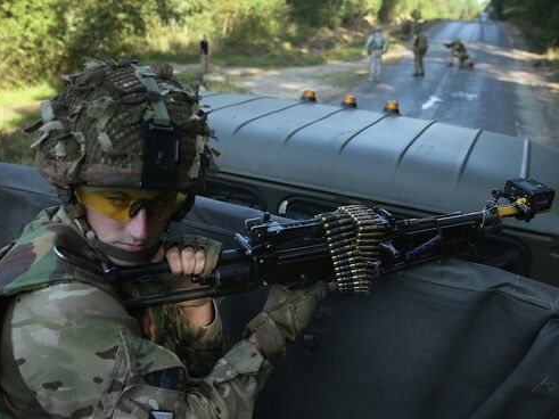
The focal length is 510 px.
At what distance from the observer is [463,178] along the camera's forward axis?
2858 mm

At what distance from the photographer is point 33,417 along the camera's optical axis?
159cm

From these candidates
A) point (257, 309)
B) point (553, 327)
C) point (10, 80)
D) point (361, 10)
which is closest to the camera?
point (553, 327)

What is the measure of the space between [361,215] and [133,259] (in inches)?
34.0

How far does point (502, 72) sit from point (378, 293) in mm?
21813

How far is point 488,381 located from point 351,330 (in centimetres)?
60

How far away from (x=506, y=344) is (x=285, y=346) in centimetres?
88

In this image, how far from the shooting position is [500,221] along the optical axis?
2.23m

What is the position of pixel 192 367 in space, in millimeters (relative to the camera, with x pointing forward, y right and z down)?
(2162, -360, 659)

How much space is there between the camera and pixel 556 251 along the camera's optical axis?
8.67 ft

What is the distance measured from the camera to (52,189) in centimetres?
278

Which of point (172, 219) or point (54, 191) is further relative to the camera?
point (54, 191)

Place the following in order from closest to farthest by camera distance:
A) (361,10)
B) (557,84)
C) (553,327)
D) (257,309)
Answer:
(553,327) → (257,309) → (557,84) → (361,10)

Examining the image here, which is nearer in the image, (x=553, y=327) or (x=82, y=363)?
(x=82, y=363)

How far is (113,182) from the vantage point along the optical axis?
5.52 feet

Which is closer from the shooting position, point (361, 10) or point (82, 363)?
point (82, 363)

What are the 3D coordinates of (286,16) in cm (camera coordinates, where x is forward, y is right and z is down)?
(2954, 41, -1114)

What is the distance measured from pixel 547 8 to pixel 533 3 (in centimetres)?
143

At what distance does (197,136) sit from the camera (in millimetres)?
1858

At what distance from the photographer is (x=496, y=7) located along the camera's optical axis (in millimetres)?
58798

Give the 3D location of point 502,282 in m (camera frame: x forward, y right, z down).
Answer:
(1.95, 0.87, 0.29)

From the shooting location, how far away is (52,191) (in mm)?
2777

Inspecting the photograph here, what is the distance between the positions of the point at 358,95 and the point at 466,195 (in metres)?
12.9
